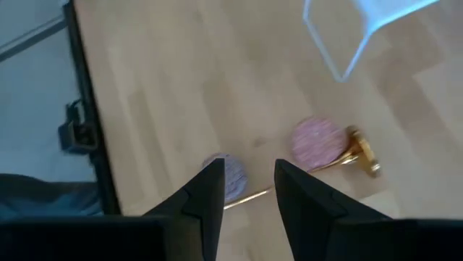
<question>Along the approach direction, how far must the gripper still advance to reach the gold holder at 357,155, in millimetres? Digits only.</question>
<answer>148</answer>
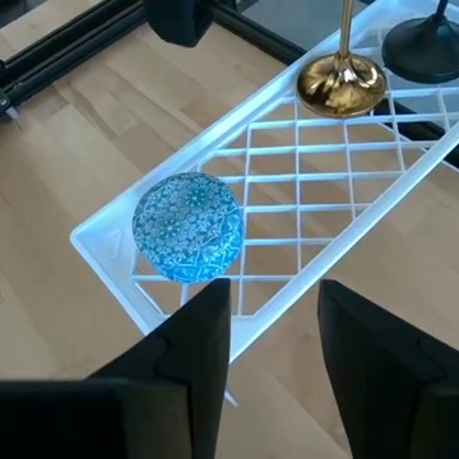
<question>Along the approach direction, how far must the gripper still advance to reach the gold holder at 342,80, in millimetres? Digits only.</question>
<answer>226</answer>
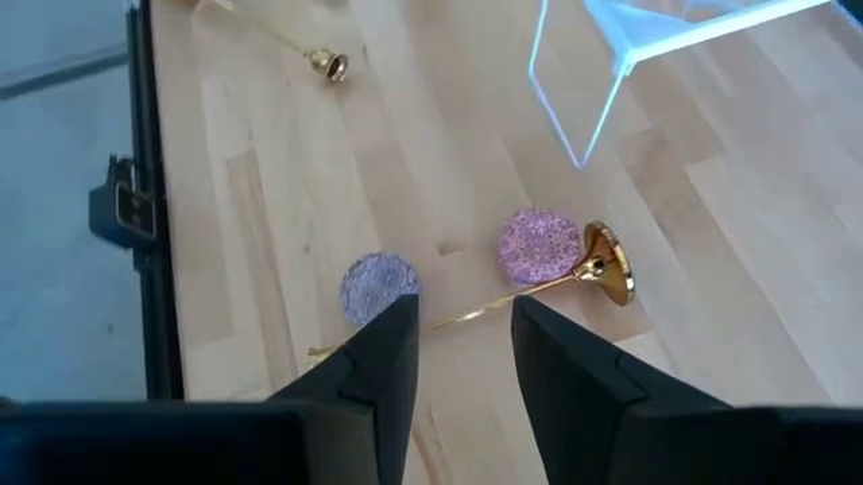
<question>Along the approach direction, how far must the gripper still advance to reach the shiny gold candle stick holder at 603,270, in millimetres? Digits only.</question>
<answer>199</answer>
